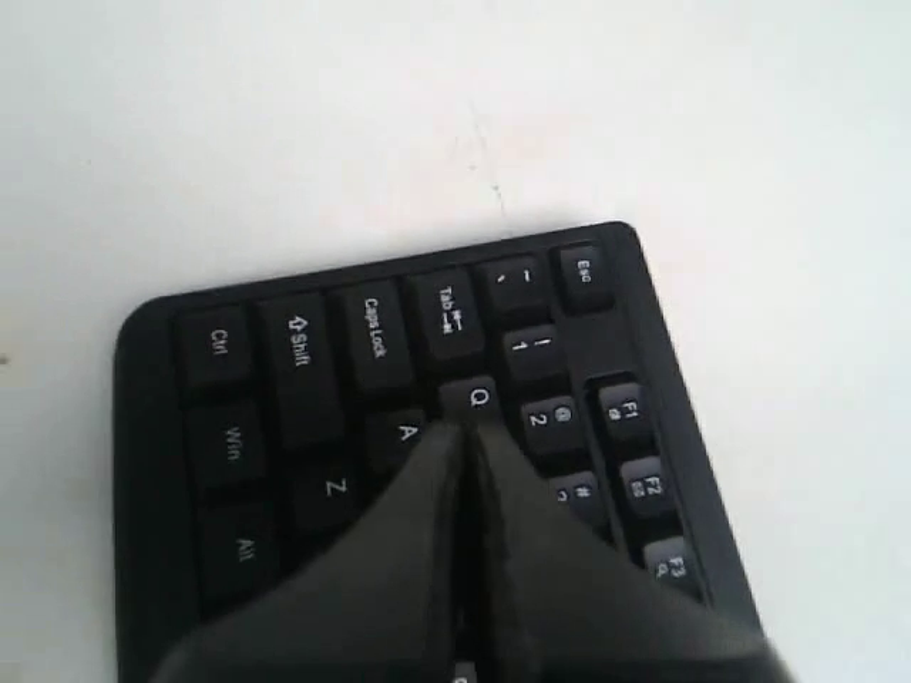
1. How far are the fingers' ends from the keyboard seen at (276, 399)?
Approximately 68 mm
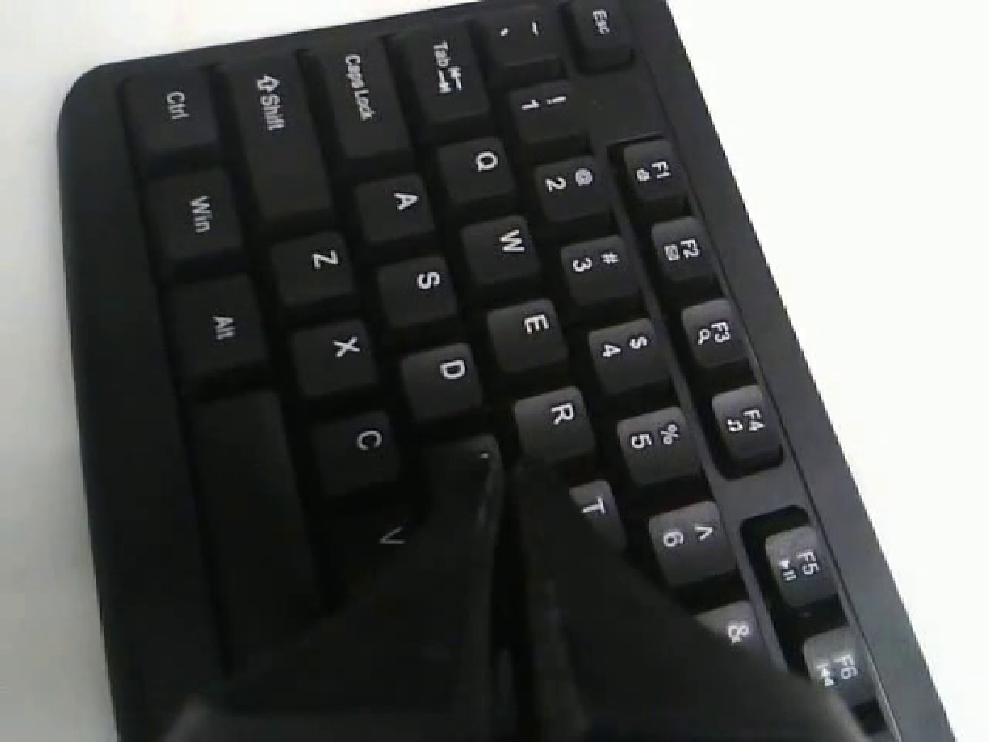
2. How far are the fingers' ends from the keyboard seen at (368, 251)?
Approximately 69 mm
